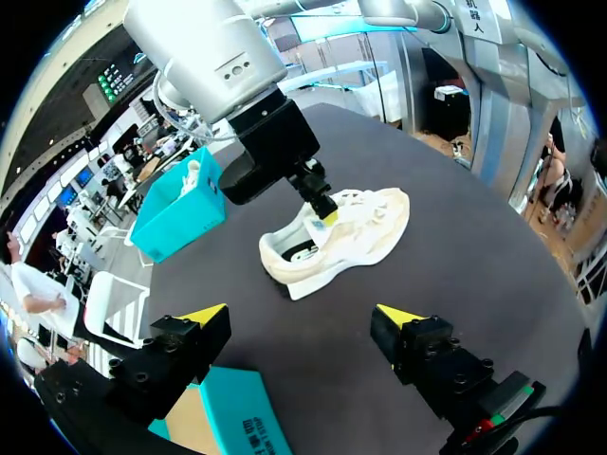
| range to the spot at pixel (241, 231) | 49.6 cm. |
| real distance the spot at pixel (432, 369) to the spot at pixel (241, 231) | 49.5 cm. |
| closer to viewer the spot at pixel (162, 234) vs the spot at pixel (432, 369) | The spot at pixel (432, 369). |
| distance camera to the spot at pixel (355, 380) | 22.5 cm. |
| the spot at pixel (197, 131) camera depth | 205.6 cm. |
| camera-to-spot at pixel (259, 376) distance | 26.0 cm. |
| camera-to-spot at pixel (215, 340) distance | 8.5 cm. |
